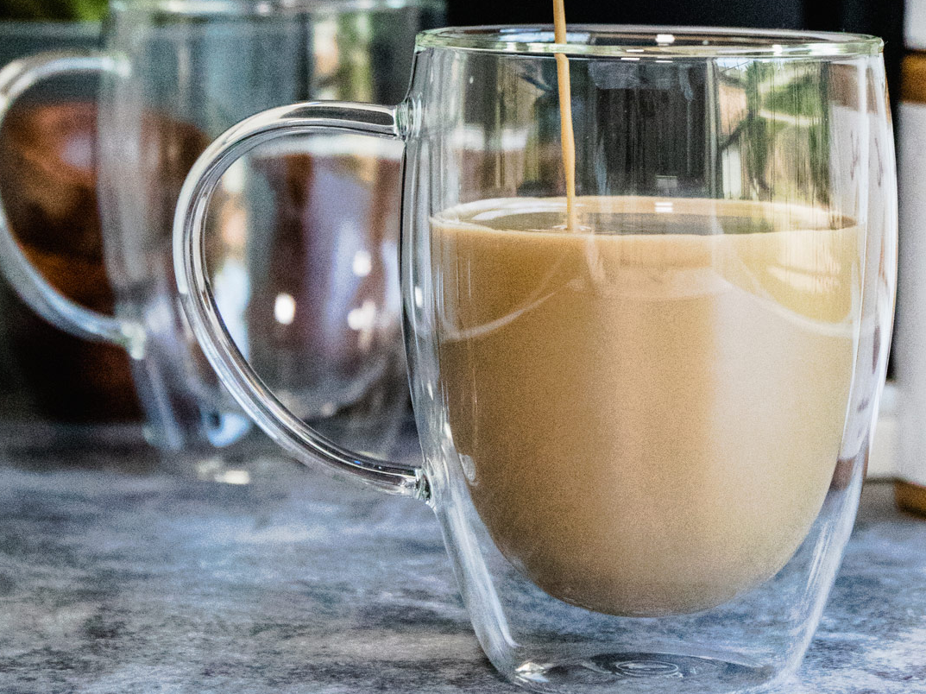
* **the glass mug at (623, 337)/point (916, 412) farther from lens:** Point (916, 412)
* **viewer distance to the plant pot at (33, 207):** 655 millimeters
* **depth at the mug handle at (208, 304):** 486 millimeters
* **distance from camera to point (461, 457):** 484 millimeters
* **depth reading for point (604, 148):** 463 millimeters
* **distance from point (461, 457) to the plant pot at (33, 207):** 216 millimeters
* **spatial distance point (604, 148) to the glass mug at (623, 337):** 34 millimeters
